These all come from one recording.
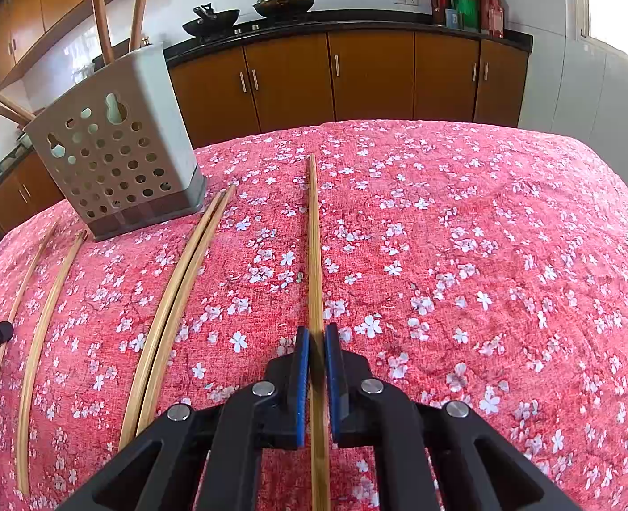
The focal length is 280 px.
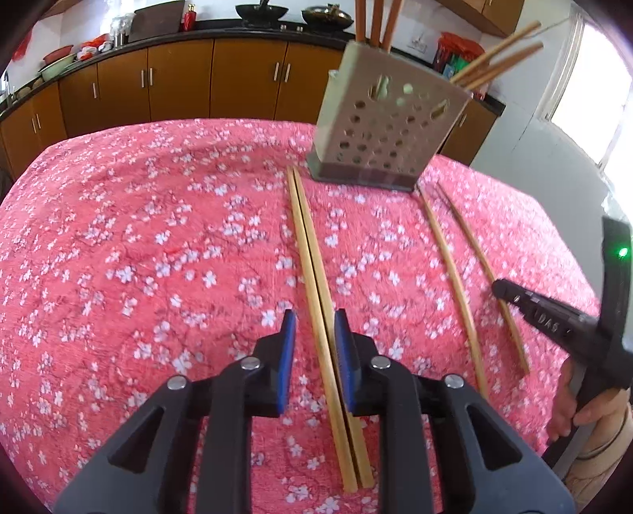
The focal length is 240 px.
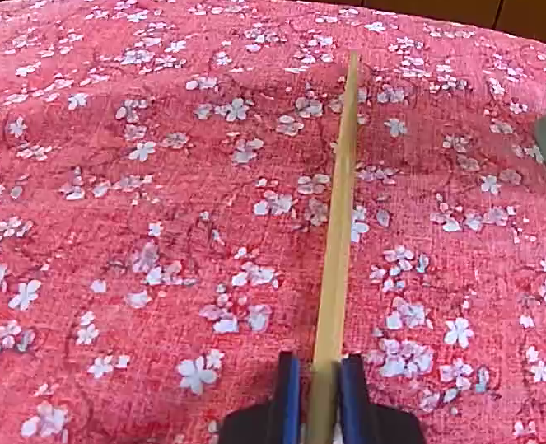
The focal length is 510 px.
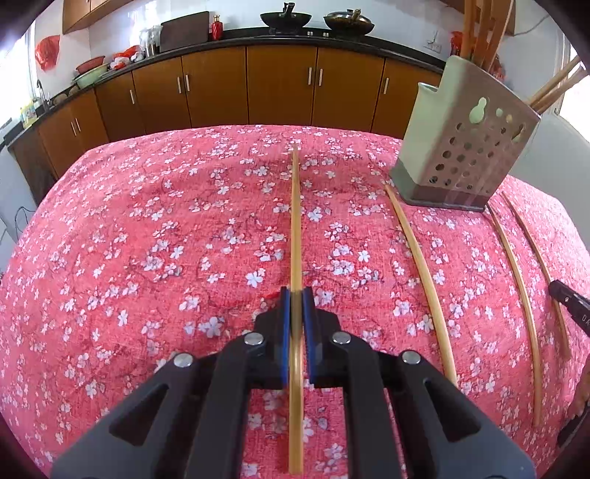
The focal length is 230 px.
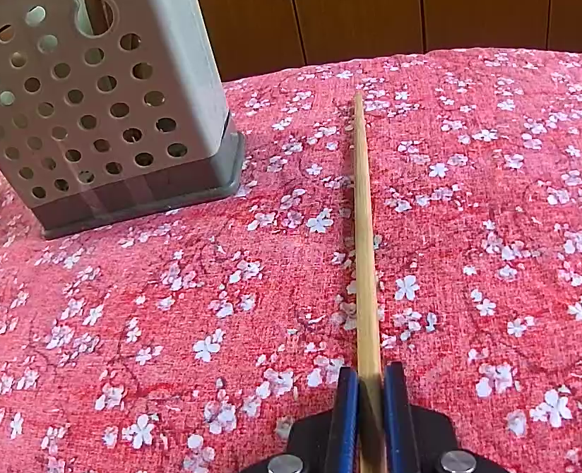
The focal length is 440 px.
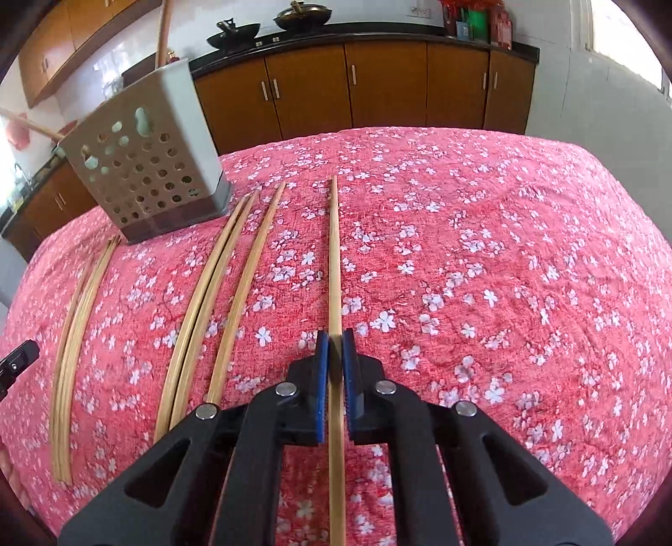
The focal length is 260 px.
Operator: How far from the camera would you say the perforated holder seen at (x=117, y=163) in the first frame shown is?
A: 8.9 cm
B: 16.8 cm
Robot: B: 16.8 cm
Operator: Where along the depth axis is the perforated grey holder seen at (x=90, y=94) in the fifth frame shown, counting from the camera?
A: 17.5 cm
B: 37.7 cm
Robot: A: 17.5 cm
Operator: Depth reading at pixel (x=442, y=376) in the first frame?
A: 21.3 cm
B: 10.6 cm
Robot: B: 10.6 cm
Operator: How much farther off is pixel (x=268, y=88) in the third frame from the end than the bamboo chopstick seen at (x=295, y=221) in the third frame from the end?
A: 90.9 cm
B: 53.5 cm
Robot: A: 90.9 cm
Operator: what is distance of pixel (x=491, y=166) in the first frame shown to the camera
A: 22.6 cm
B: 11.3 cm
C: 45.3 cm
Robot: A: 22.6 cm
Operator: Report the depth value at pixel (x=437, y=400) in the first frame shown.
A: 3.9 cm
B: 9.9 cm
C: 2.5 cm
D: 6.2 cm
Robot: B: 9.9 cm
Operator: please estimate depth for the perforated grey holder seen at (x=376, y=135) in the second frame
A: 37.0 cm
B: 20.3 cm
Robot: B: 20.3 cm
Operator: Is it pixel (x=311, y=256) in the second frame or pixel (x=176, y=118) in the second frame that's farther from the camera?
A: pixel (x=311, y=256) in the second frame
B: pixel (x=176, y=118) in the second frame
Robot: B: pixel (x=176, y=118) in the second frame
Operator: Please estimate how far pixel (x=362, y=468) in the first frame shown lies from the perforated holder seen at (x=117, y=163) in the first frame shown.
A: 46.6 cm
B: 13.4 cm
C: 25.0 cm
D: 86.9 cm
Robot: C: 25.0 cm
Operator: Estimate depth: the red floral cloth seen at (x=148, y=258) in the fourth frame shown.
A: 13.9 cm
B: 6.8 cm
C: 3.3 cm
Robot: A: 13.9 cm
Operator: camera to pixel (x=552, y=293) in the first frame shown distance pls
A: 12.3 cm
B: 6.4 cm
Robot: A: 12.3 cm
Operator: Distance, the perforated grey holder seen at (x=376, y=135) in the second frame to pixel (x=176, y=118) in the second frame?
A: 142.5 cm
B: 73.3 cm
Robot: A: 142.5 cm
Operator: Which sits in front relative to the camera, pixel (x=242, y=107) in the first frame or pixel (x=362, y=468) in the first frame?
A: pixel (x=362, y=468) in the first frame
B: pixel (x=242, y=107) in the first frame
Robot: A: pixel (x=362, y=468) in the first frame
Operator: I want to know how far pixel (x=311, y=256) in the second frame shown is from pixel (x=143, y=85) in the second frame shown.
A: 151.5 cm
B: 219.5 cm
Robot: A: 151.5 cm
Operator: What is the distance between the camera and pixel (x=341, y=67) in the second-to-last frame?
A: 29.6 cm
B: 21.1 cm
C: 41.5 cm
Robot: A: 29.6 cm
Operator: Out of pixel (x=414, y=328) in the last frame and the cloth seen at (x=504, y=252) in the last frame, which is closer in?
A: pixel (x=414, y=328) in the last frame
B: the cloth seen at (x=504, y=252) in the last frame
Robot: A: pixel (x=414, y=328) in the last frame
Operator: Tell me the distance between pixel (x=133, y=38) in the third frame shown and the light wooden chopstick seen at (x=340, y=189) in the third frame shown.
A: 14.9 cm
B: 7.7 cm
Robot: A: 14.9 cm
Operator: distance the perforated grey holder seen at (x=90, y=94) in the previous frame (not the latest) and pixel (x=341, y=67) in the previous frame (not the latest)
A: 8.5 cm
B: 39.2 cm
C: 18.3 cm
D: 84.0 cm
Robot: C: 18.3 cm
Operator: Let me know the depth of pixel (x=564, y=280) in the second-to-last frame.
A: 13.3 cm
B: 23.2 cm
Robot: A: 13.3 cm
